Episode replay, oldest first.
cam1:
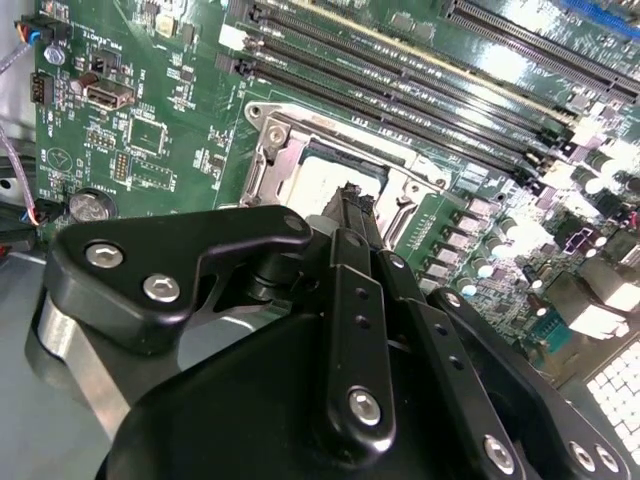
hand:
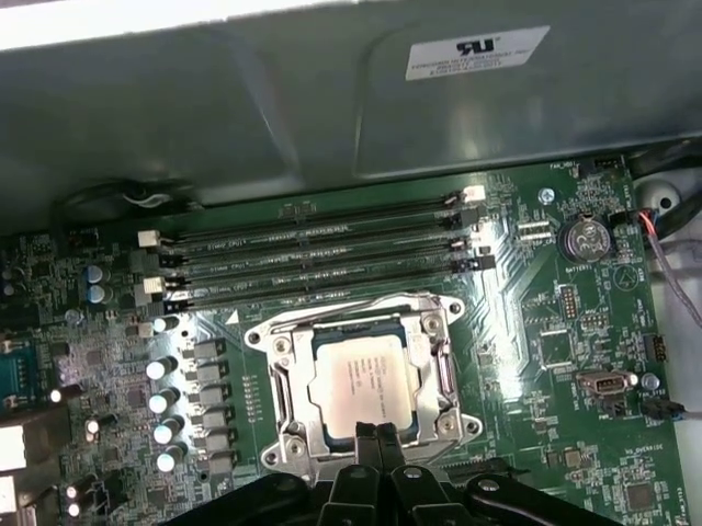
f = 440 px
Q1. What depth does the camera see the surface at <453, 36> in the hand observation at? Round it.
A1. Around 9 centimeters.

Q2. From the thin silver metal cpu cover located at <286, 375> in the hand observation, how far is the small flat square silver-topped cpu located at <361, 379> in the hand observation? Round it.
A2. Approximately 3 centimeters.

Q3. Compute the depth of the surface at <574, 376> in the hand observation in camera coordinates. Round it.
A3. Looks like 20 centimeters.

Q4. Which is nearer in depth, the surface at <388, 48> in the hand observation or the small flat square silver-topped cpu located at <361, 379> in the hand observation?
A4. The surface at <388, 48> in the hand observation is closest.

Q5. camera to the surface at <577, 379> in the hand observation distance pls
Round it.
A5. I'd say 20 centimeters.

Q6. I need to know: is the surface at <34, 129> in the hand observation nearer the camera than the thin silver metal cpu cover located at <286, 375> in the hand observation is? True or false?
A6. True

